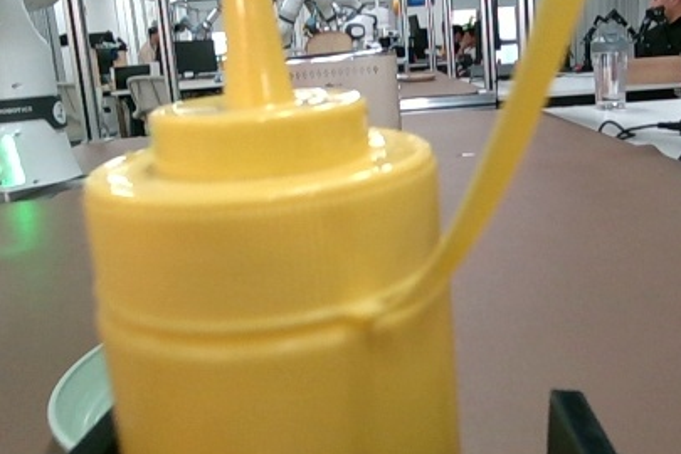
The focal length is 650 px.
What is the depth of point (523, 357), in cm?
37.9
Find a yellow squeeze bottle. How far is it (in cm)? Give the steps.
Location: (276, 315)
Edges: (94, 269), (435, 236)
Size in the image = sqrt((435 - 94)^2 + (269 - 236)^2) = 343 px
Physical size ≈ 5.2 cm
Depth = focal length * physical size / size in the image = 650 * 5.2 / 343 = 9.9 cm
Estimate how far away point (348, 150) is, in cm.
9.8
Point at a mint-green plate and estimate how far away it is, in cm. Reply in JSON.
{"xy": [74, 399], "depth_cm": 32.5}
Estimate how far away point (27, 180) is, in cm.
99.8
